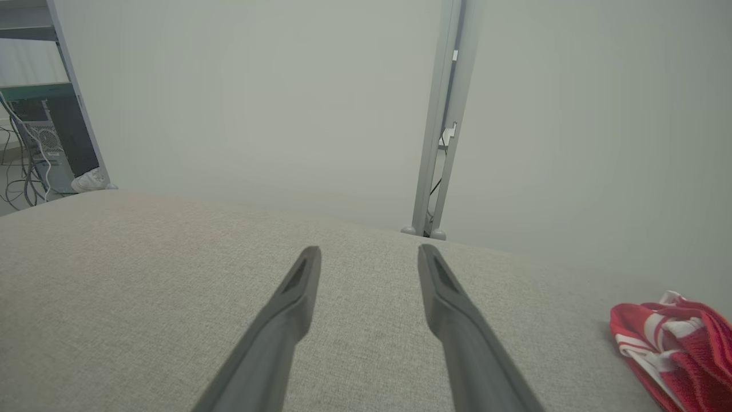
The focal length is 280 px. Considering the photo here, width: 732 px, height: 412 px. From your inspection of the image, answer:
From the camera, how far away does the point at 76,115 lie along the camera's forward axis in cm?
106.2

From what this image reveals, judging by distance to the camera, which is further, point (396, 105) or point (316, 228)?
point (396, 105)

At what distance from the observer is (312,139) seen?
2.217ft

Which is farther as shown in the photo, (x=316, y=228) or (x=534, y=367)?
(x=316, y=228)

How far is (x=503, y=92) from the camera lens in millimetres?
553

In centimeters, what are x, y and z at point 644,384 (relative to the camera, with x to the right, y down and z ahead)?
(22.1, 14.2, 20.8)

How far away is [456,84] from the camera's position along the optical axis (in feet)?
1.88

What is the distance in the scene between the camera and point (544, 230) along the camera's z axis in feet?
2.06

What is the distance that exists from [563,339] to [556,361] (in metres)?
0.03

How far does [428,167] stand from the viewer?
0.64 metres

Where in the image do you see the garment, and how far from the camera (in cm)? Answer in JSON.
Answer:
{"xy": [677, 346], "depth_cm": 20.0}

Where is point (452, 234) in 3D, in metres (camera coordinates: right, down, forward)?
(0.216, 0.075, 0.696)

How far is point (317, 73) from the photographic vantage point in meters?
0.61

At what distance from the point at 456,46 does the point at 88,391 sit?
0.69 m

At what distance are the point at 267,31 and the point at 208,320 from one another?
598 millimetres

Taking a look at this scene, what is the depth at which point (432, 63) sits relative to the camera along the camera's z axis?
0.56 m

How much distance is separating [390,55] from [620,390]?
594 mm

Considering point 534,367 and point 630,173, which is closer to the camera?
point 534,367
